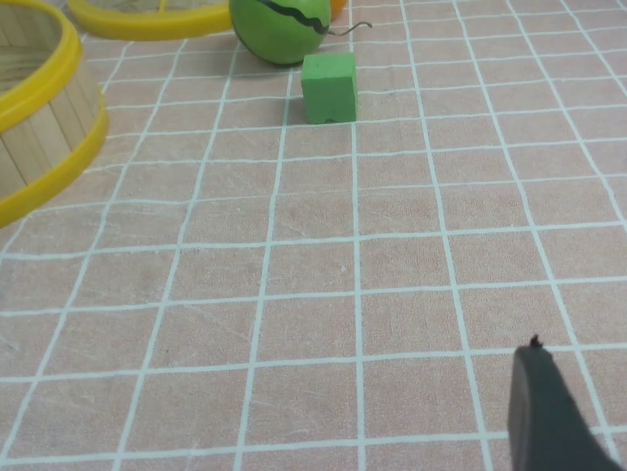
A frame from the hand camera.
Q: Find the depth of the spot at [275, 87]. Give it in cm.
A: 45.6 cm
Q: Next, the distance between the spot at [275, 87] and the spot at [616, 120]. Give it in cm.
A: 24.3 cm
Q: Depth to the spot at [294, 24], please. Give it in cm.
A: 44.3 cm
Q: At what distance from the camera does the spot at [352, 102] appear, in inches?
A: 15.8 in
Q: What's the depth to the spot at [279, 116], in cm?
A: 42.5 cm
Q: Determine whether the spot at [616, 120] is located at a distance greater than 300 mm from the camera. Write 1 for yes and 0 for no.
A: 1
